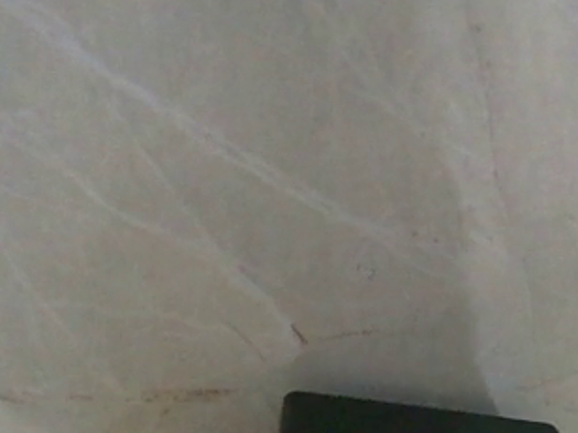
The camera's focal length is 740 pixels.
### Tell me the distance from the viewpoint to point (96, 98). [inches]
~3.0in.

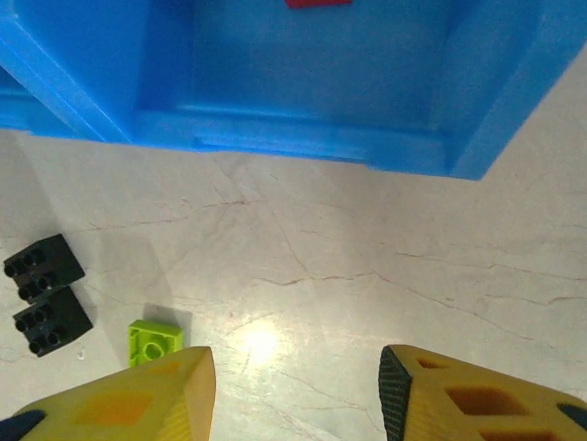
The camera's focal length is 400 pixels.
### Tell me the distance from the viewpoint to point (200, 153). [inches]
~8.8in.

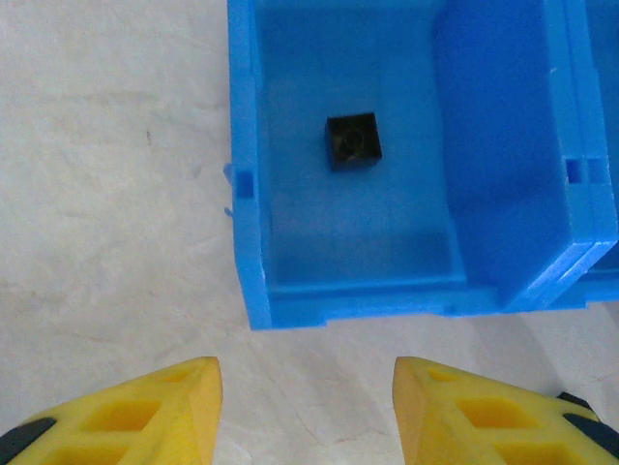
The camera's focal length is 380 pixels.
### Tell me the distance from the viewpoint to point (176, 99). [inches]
~10.5in.

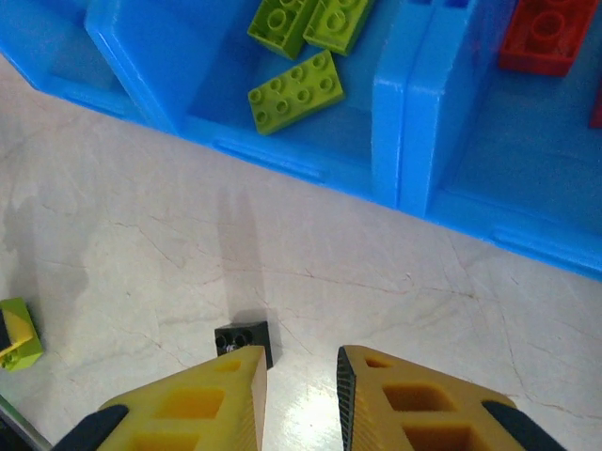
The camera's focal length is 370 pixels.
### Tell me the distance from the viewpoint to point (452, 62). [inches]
~4.2in.

